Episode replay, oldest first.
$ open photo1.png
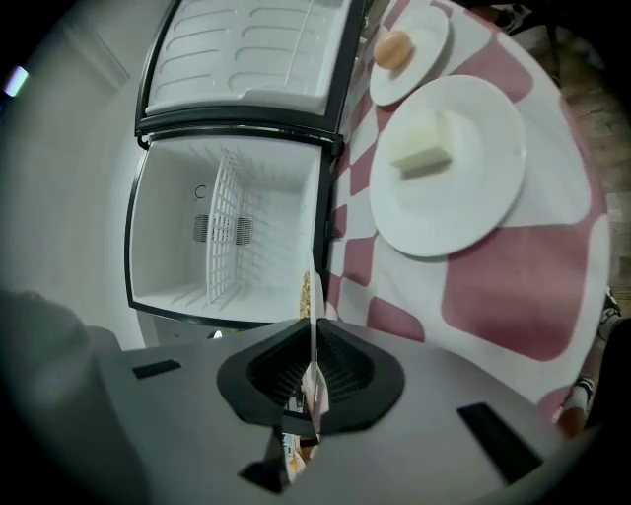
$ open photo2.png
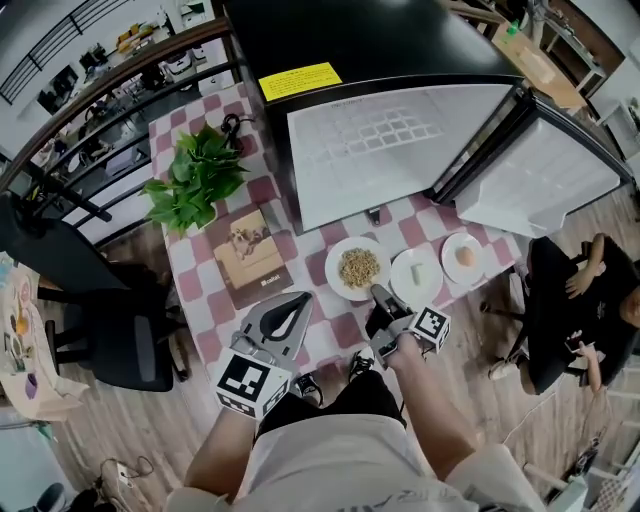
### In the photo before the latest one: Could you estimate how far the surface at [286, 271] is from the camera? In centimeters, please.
48.3

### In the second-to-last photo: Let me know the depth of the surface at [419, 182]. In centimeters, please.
10.7

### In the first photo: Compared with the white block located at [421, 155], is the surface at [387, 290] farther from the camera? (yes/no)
yes

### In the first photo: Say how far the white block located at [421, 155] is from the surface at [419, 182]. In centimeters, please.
2.4

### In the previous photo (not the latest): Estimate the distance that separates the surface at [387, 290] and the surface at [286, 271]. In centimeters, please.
38.4

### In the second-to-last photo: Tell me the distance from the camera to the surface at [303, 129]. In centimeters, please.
23.7

